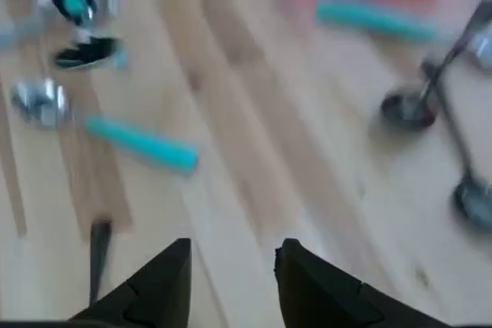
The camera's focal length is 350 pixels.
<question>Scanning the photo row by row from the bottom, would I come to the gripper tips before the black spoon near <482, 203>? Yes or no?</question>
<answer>Yes.</answer>
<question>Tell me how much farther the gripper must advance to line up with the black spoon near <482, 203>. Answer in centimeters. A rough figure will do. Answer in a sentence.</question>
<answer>Counting only the direction the gripper points, the black spoon near <482, 203> is ahead of the jaw tips by 15 centimeters.</answer>
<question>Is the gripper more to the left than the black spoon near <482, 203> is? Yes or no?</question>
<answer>Yes.</answer>
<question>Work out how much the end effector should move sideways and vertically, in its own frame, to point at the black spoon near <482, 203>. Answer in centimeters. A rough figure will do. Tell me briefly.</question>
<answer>You'd move 20 centimeters to the right and 4 centimeters down.</answer>
